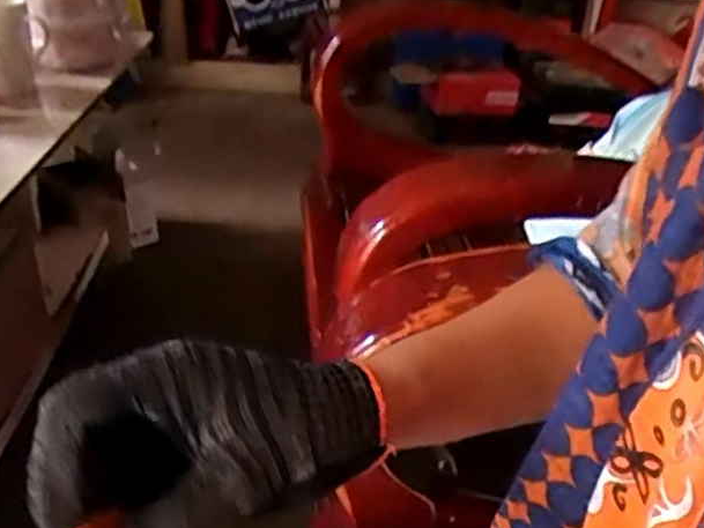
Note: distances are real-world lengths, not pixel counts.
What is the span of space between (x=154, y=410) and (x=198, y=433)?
1.8cm

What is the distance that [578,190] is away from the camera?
62.7 cm

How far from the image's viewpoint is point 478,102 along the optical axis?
2235 mm

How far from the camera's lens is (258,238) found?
185.4 cm

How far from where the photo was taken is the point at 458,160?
656 mm

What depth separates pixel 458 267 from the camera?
52.3 cm

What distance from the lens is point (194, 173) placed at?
2.076 metres

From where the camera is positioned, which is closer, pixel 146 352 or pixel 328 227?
pixel 146 352

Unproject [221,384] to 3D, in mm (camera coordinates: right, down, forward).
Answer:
(-49, 45, 272)

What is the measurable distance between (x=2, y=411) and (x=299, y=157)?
1.472 meters

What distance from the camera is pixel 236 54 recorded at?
2576 millimetres

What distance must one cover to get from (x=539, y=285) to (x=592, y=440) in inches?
4.20

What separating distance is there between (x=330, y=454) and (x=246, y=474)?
0.111ft

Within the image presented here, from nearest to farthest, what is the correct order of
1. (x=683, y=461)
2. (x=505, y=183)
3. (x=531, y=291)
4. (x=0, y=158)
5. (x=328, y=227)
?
(x=683, y=461) < (x=531, y=291) < (x=505, y=183) < (x=0, y=158) < (x=328, y=227)

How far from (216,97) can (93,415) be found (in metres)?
2.262

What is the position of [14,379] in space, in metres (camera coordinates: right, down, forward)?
(-0.475, 0.164, 1.028)

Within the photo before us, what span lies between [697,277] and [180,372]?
0.608 feet

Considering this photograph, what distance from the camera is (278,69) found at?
2536 millimetres

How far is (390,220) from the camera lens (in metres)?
0.628

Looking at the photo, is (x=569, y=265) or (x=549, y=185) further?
(x=549, y=185)

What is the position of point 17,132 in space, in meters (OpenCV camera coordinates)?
(-0.437, -0.169, 0.993)

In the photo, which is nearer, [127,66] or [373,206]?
[373,206]

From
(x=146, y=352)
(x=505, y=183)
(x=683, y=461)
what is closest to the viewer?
(x=683, y=461)
